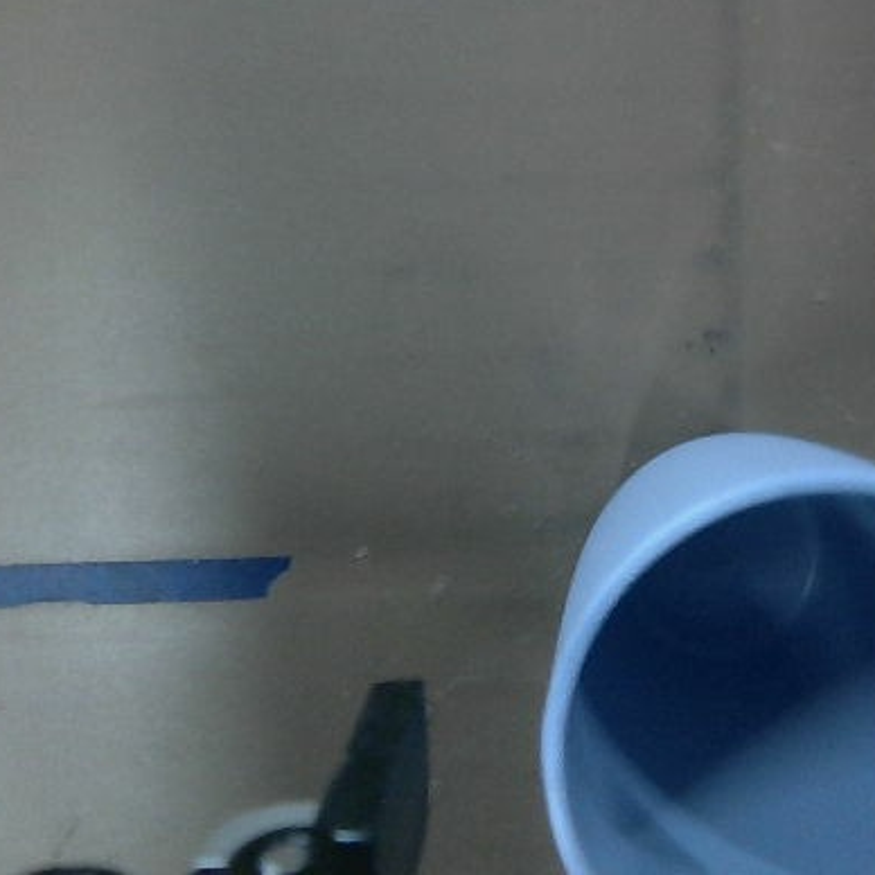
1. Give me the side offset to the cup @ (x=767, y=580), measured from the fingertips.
right 2.9 centimeters
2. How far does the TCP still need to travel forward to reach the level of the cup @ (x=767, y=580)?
8.1 centimeters
